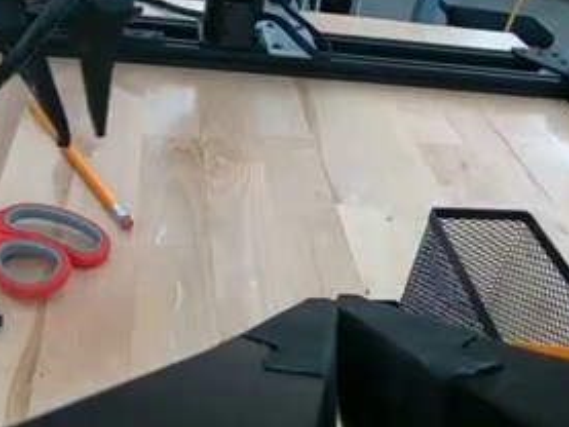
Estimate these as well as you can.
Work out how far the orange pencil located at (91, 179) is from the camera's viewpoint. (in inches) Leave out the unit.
18.0
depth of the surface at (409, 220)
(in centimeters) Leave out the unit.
49.2
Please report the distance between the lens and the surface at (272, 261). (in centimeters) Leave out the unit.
42.8
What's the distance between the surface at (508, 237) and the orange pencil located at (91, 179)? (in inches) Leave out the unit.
10.9
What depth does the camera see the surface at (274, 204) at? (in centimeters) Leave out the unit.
47.8
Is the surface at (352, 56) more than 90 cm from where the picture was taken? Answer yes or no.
no
